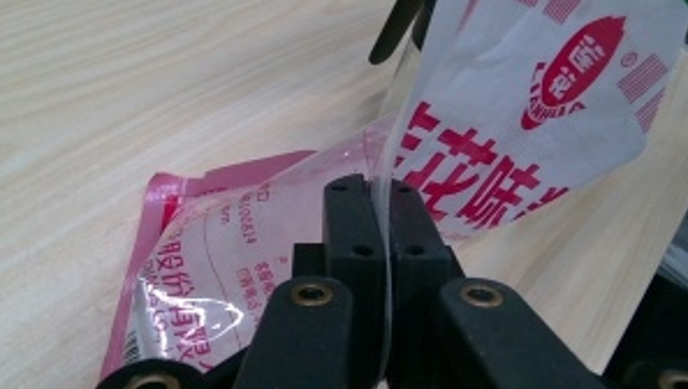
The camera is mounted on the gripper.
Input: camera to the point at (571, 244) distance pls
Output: 25.7 cm
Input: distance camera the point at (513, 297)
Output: 7.5 cm
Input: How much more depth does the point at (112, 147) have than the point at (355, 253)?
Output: 13.4 cm
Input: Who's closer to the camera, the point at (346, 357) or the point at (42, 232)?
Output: the point at (346, 357)
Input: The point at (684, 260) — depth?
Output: 122.5 cm
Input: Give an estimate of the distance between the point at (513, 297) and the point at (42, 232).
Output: 18.0 cm
